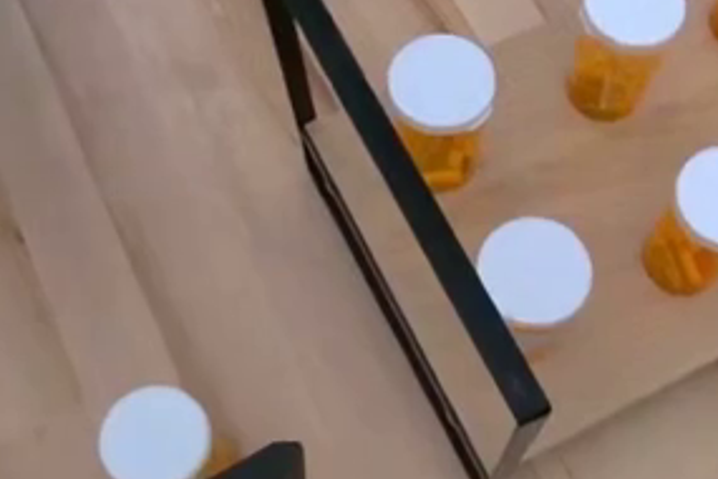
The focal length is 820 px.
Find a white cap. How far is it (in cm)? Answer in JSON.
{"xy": [535, 265], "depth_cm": 32.2}
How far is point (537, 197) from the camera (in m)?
0.405
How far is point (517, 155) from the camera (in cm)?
41.1
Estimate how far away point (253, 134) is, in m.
0.461
